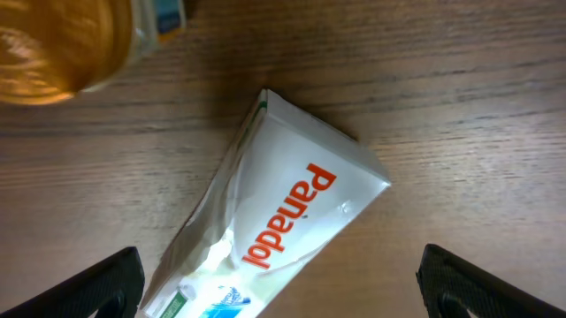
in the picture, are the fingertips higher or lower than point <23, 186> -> Lower
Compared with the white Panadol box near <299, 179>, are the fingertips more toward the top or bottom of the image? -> Bottom
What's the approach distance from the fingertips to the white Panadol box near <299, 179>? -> 0.010 metres
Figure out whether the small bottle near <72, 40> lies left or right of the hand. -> Left
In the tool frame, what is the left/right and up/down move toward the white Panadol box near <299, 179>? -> 0.006 metres right / 0.025 metres up
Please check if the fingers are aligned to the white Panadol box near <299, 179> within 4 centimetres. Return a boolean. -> True
